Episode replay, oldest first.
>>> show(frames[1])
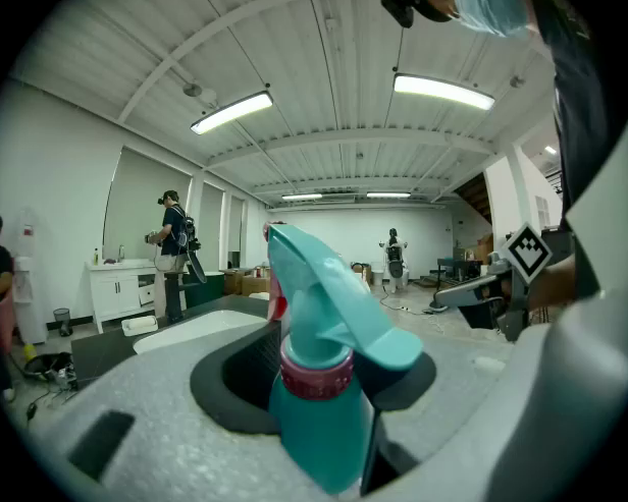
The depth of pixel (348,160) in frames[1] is 2.92 m.
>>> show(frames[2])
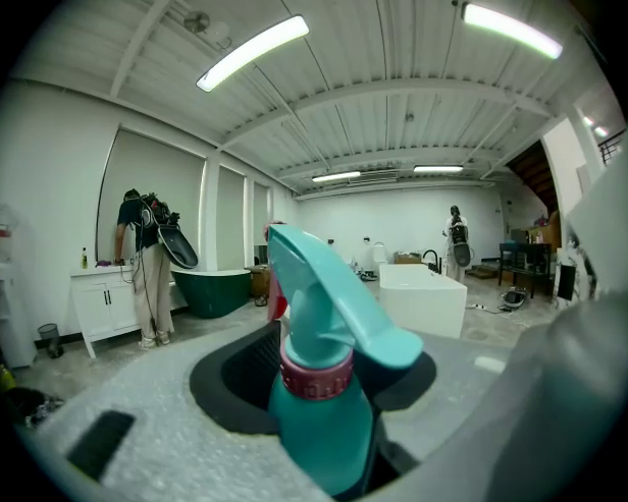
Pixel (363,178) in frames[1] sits 3.63 m from the camera.
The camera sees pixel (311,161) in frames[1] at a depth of 3.03 m.
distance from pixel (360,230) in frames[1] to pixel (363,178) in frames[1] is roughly 1.78 m
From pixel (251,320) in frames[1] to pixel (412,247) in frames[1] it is 5.44 m.
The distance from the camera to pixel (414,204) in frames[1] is 4.42 m.
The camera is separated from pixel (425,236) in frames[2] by 3.81 m.
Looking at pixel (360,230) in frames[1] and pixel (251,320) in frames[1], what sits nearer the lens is pixel (251,320) in frames[1].
